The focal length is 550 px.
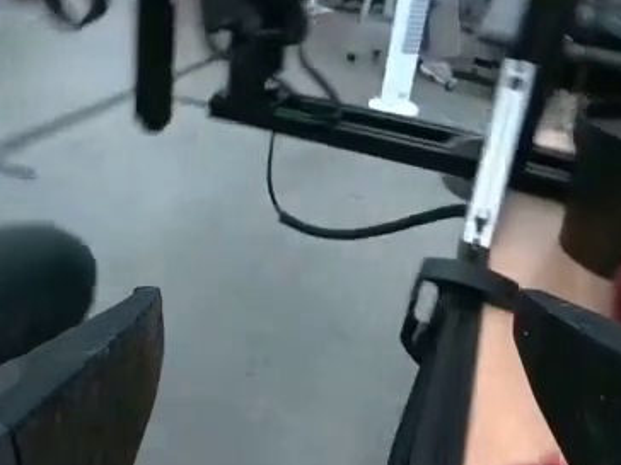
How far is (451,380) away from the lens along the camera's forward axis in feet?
0.95

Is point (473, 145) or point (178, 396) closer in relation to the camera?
point (473, 145)

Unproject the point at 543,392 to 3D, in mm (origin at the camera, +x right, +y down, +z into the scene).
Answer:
(41, 28, 99)

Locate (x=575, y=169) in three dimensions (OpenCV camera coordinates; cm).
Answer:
(17.8, -4.3, 37.7)

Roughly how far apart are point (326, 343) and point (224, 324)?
0.26m

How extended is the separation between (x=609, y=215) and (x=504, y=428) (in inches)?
6.69

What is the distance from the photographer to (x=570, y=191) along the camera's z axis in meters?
0.39

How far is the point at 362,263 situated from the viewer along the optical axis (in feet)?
5.71

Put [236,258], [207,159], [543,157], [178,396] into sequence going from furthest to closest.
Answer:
[207,159]
[236,258]
[178,396]
[543,157]

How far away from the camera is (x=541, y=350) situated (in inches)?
3.90

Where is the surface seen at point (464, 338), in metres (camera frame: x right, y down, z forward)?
(0.087, 0.060, 0.320)

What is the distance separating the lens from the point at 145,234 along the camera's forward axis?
1729mm

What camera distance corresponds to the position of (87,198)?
1871mm

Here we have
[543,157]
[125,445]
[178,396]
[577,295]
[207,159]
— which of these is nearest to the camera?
[125,445]

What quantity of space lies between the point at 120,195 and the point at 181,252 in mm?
416

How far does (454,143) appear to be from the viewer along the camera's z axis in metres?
0.51

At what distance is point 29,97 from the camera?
252.2cm

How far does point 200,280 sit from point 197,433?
0.52 meters

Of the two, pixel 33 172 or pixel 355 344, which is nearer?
pixel 355 344

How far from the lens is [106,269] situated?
1560mm

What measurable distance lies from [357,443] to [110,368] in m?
1.16

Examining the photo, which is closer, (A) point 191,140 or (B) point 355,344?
(B) point 355,344

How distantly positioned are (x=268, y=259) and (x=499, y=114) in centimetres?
130.0
